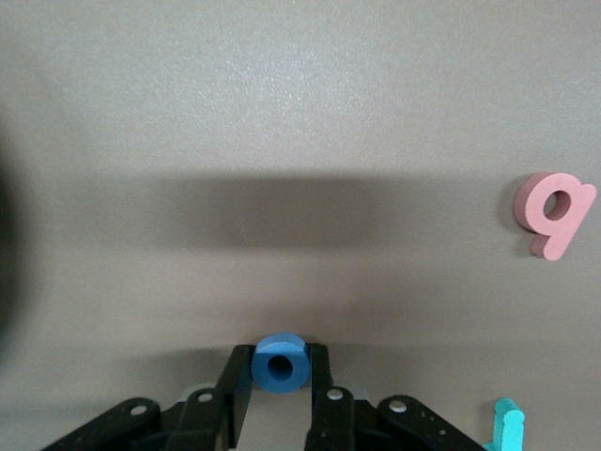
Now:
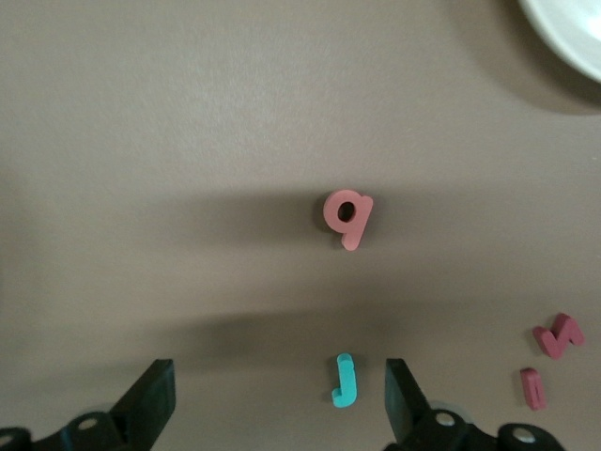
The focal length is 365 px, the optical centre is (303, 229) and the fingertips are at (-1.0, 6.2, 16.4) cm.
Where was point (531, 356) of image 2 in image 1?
out of view
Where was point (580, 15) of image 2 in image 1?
out of view
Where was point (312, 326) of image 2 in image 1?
[470, 359]
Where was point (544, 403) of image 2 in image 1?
out of view
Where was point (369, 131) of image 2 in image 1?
out of view
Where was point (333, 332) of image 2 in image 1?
[497, 369]
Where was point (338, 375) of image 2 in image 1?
[493, 424]
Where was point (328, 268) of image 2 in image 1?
[508, 283]
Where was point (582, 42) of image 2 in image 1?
out of view
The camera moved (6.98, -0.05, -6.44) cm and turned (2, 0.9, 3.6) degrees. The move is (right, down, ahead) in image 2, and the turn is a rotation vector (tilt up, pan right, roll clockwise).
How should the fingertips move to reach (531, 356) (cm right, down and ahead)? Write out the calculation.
Match in image 1: out of view, so can't triangulate
Estimated depth ≈ 24.1 cm
Right of the camera ≈ 15.3 cm
Down from the camera ≈ 8.5 cm
Offset = (right, down, depth) − fingertips = (15.3, 8.5, 24.1) − (-1.0, 6.2, 16.4) = (16.3, 2.3, 7.7) cm
Is that point where the fingertips would close? no
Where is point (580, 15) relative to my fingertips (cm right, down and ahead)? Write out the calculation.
Match in image 1: out of view, so can't triangulate
Estimated depth ≈ 19.2 cm
Right of the camera = (x − centre x) × depth / focal length = (580 − 303) × 19.2 / 365 = 14.6 cm
Down from the camera = (y − centre y) × depth / focal length = (15 − 229) × 19.2 / 365 = -11.3 cm
Offset = (right, down, depth) − fingertips = (14.6, -11.3, 19.2) − (-1.0, 6.2, 16.4) = (15.6, -17.5, 2.8) cm
Is that point where the fingertips would close? no
